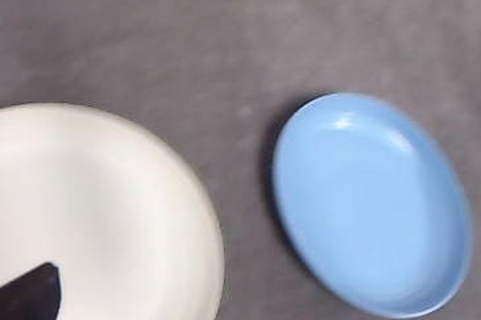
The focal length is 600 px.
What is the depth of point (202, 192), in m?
0.452
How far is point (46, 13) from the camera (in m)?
0.458
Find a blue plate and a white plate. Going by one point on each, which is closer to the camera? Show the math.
Blue plate: pixel (372, 204), depth ≈ 52.6 cm
White plate: pixel (24, 187), depth ≈ 39.2 cm
Comparison: 39.2 < 52.6
Closer to the camera: white plate
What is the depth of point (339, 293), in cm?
45.8
